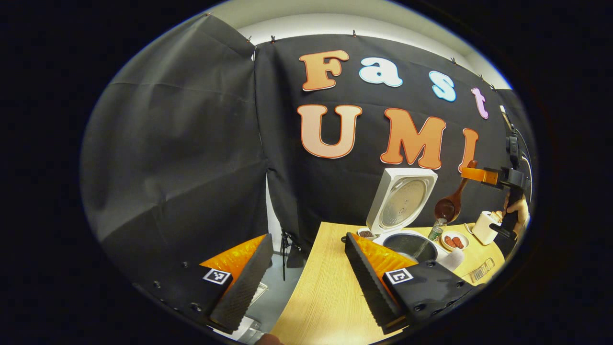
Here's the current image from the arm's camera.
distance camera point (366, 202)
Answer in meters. 0.787 meters.
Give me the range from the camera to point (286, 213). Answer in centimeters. 100.8 centimeters.
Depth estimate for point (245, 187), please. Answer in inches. 28.2 inches.
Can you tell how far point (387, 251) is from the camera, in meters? 0.097 meters.
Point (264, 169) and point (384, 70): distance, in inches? 37.9 inches.
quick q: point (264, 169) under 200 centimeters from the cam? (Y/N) Y.
